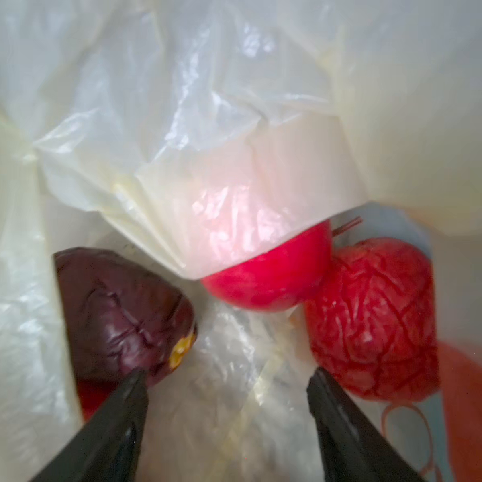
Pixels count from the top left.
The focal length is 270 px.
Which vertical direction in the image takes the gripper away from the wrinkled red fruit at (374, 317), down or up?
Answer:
down
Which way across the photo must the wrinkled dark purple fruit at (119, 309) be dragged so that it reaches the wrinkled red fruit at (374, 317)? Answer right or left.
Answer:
right
